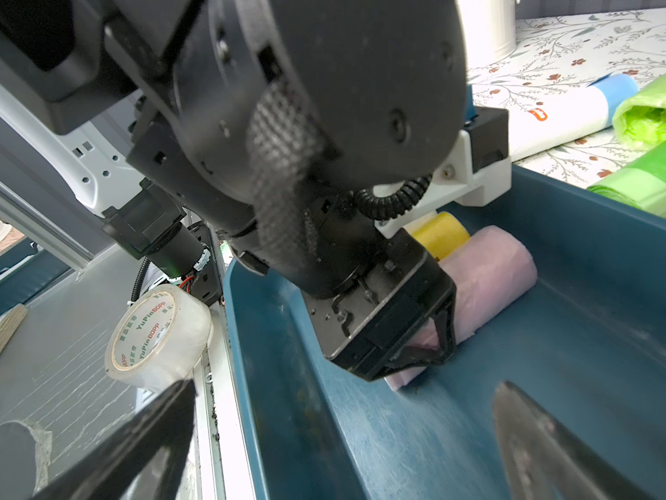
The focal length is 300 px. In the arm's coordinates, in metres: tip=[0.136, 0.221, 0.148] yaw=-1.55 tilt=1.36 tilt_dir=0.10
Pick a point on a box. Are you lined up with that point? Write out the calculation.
Box: at (625, 253)
Spot straight below the gripper: below the picture
Offset right in the picture: about 0.143 m
Offset up in the picture: about 0.088 m
Picture right, in the arm's axes = (cos(yaw), sin(yaw)) = (cos(-1.55), sin(-1.55)) = (0.021, -1.000)
Picture up, in the arm's axes = (-sin(yaw), cos(yaw)) = (1.000, 0.021)
Move = offset right * picture right + offset up * picture up = 0.143 * (0.021, -1.000) + 0.088 * (1.000, 0.021) = (0.091, -0.141) m
Target = tip + move = (0.136, 0.221) + (0.091, -0.141) = (0.227, 0.080) m
Length of the move = sqrt(0.091^2 + (-0.141)^2) = 0.168 m
Lined up (within 0.02 m)? 0.168 >= 0.02, so no
